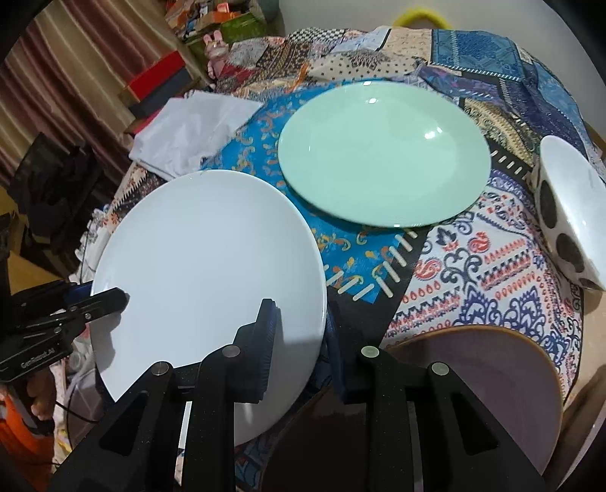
Which one's nearer, the spot at 192,145 or the plain white plate near 205,257? -> The plain white plate near 205,257
Which is nearest the camera out of the mint-green plate near 383,151 and the spot at 334,431? -> The spot at 334,431
How far is the spot at 198,369 from me, looking through this camera? Round it. -> 3 inches
How much distance lies between the plain white plate near 205,257 and the spot at 208,139, point to point? Round it. -> 17 inches
Compute the norm of the vector from the mint-green plate near 383,151 to the spot at 171,136. Round it. -> 23 inches
Does the spot at 113,240 or the spot at 171,136 sit farther from the camera? -> The spot at 171,136
Tell me the distance from the viewpoint to the spot at 190,132. Round it. -> 20 inches
